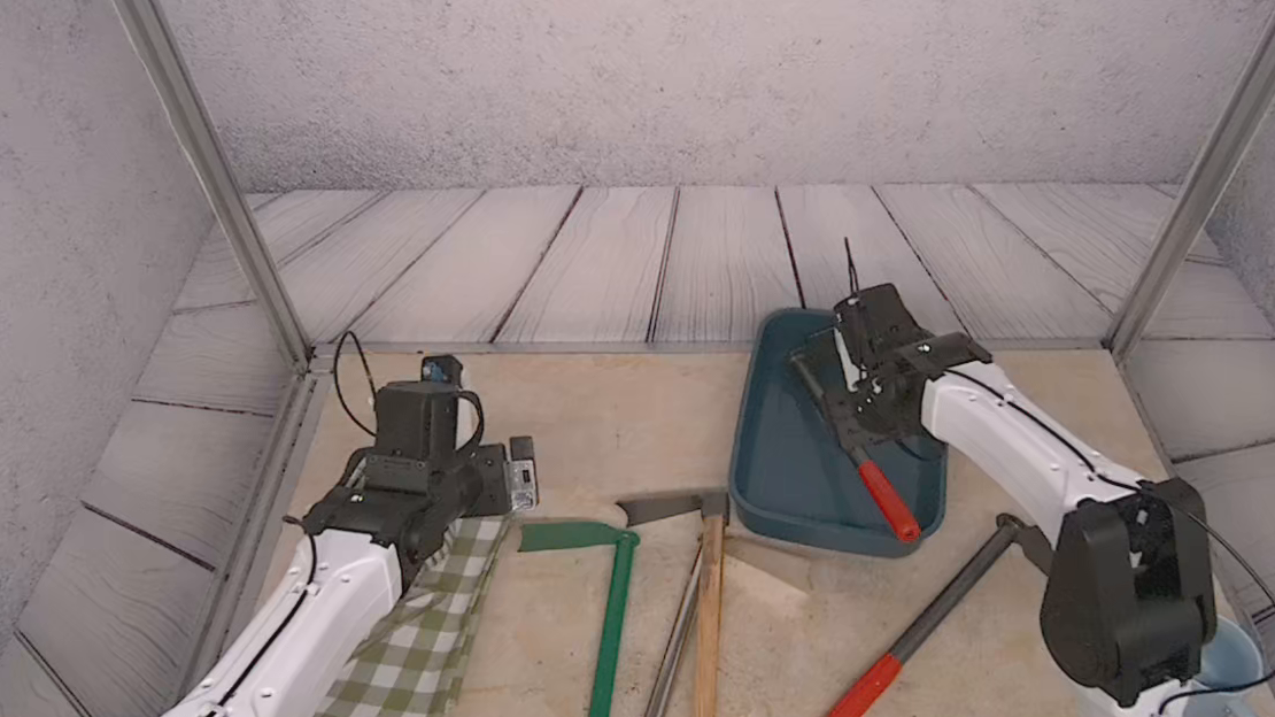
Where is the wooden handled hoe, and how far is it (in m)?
(650, 503), 1.039 m
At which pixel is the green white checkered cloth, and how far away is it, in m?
(406, 687), 0.907 m
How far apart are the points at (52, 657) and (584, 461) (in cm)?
58.3
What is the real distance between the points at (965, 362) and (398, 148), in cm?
70.8
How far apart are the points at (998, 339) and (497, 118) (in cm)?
77.0
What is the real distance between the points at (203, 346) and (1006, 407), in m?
0.90
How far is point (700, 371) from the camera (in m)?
1.22
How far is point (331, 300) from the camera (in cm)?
121.1
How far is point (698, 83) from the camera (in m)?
0.98
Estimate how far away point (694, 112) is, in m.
1.00
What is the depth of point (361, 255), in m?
1.16
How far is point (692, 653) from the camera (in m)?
0.92
